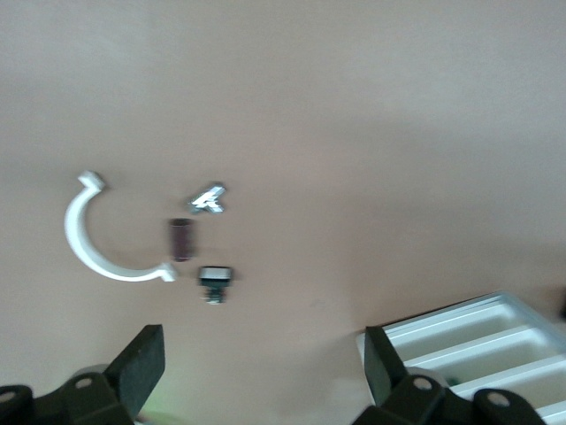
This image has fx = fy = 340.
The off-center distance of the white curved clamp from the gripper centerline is 11.7 inches to the left.
